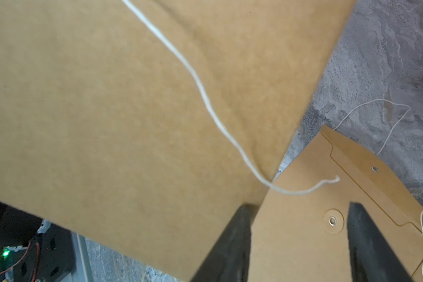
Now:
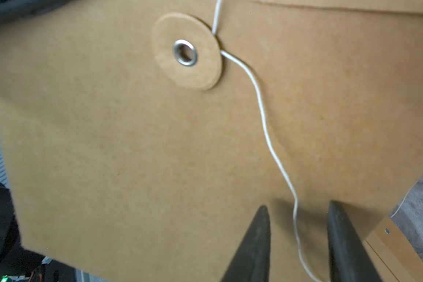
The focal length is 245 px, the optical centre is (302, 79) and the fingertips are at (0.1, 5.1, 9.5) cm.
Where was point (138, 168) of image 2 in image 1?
[20, 74]
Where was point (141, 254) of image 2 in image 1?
[65, 187]
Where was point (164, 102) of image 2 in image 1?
out of view
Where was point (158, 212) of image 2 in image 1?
[62, 134]
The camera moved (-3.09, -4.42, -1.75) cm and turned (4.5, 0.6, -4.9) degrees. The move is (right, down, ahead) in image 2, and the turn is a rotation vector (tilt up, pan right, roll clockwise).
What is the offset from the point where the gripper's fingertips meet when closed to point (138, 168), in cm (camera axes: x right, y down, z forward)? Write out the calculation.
Same point in image 1: (20, 74)
Lens distortion: small
With the camera's turn undone = (20, 74) rotated by (-4.5, -0.6, 4.9) degrees = (15, 69)
Disparity in x = 15 - 138 = -123 px
Pixels from centre = 15 - 302 = -287 px
Depth = (focal length * move right - pixels from centre * move ahead) / disparity = (245 * (-3.09) - (-287) * (-1.75)) / (-123) = (-757.05 - 502.25) / (-123) = -1259.3 / (-123) = 10.2 cm
Right of the camera ~ -6.8 cm
Down from the camera ~ 3.5 cm
From the fingertips = (right, down, depth) - fingertips = (-6.8, 3.5, 10.2) - (0.1, 5.1, 9.5) = (-6.9, -1.6, 0.7) cm
Would the fingertips close on that exact spot? no
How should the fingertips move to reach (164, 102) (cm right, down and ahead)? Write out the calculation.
Same point in image 1: out of view, so can't triangulate
Estimated depth ~ 9.0 cm
Right of the camera = (x - centre x) * depth / focal length = (164 - 302) * 9.0 / 245 = -5.1 cm
Down from the camera = (y - centre y) * depth / focal length = (102 - 79) * 9.0 / 245 = 0.8 cm
From the fingertips = (right, down, depth) - fingertips = (-5.1, 0.8, 9.0) - (0.1, 5.1, 9.5) = (-5.2, -4.3, -0.5) cm
Would the fingertips close on that exact spot? no
